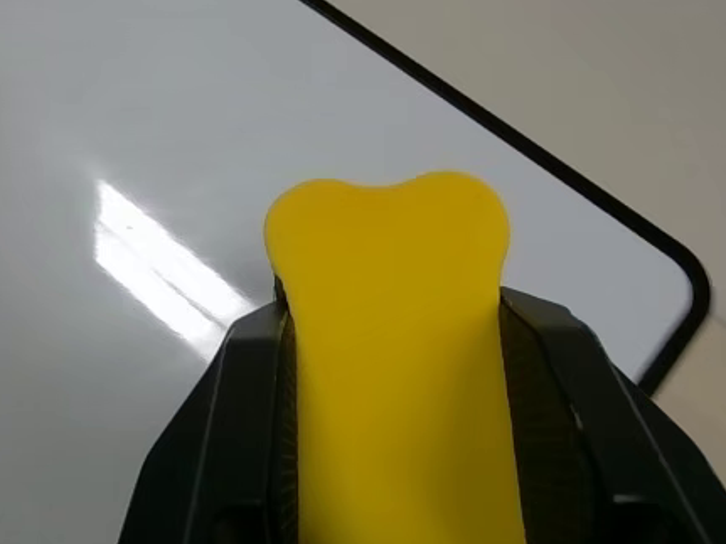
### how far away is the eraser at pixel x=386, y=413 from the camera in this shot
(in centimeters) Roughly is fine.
Looks like 9 cm.

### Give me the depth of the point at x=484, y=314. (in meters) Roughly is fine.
Depth: 0.09 m.

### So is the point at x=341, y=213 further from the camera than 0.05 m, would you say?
Yes.

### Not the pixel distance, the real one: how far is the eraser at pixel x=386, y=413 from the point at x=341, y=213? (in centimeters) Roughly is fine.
My estimate is 3 cm.

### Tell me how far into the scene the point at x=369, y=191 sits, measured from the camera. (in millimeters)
Roughly 99 mm from the viewpoint.

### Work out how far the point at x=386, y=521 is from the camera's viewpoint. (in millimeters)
Estimated at 80 mm.

